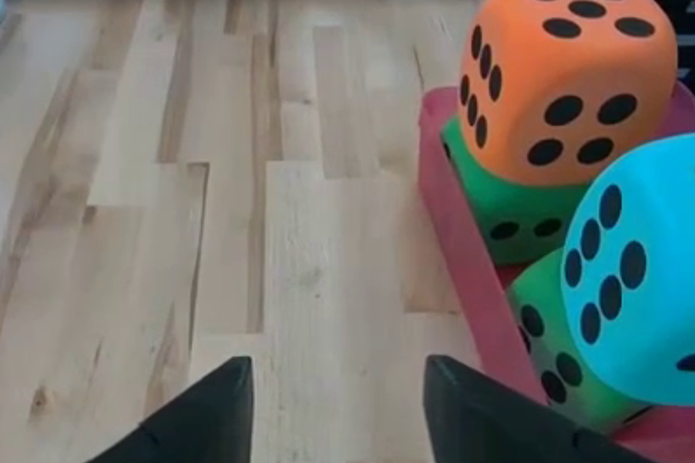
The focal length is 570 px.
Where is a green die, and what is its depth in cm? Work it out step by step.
Location: (598, 409)
Endpoints: (522, 272), (612, 429)
Span in the image = √((612 - 522)² + (429 - 272)²) = 181 px
Actual span ≈ 8.4 cm
Depth = focal length · actual span / span in the image = 570 · 8.4 / 181 = 26.5 cm
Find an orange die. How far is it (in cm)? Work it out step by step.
Location: (571, 48)
Endpoints: (461, 79), (674, 79)
Span in the image = 674 - 461 = 213 px
Actual span ≈ 10.0 cm
Depth = focal length · actual span / span in the image = 570 · 10.0 / 213 = 26.8 cm
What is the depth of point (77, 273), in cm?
37.5
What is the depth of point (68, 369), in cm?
33.1
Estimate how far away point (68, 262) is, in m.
0.380
